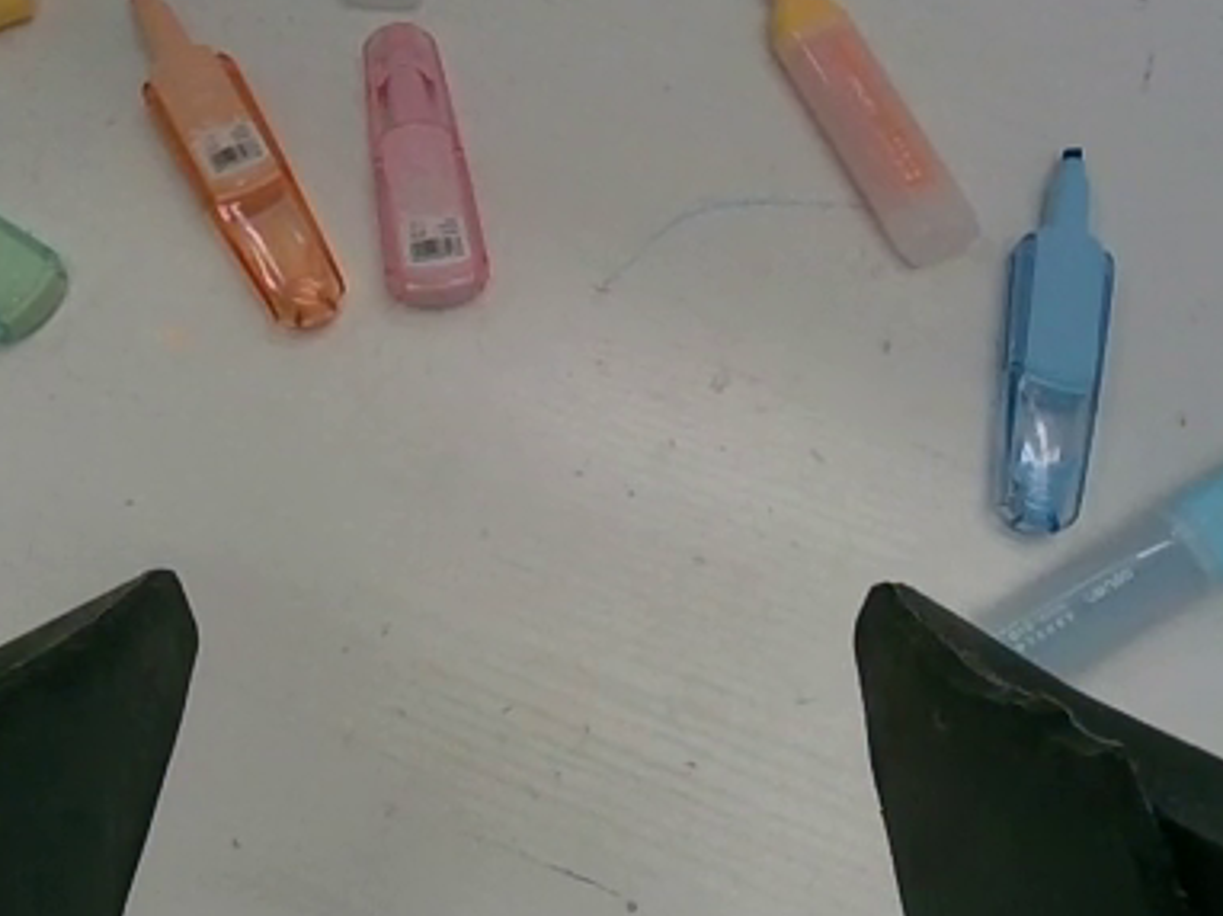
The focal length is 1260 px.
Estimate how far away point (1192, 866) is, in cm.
7.3
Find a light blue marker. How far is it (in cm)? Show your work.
Location: (1166, 562)
Edges: (1136, 519), (1190, 602)
Size in pixels = √((1190 − 1136)² + (602 − 519)²) = 99 px
True size ≈ 2.5 cm
Distance = focal length × true size / size in pixels = 1260 × 2.5 / 99 = 31.8 cm
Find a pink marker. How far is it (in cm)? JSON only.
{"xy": [421, 164], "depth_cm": 32.9}
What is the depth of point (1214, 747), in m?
0.30
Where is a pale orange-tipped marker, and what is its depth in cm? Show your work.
Location: (869, 113)
Edges: (822, 134), (895, 87)
Size in pixels = √((895 − 822)² + (134 − 87)²) = 87 px
True size ≈ 2.4 cm
Distance = focal length × true size / size in pixels = 1260 × 2.4 / 87 = 34.8 cm
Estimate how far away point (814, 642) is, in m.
0.31
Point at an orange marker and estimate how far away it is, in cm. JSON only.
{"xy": [238, 180], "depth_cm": 32.3}
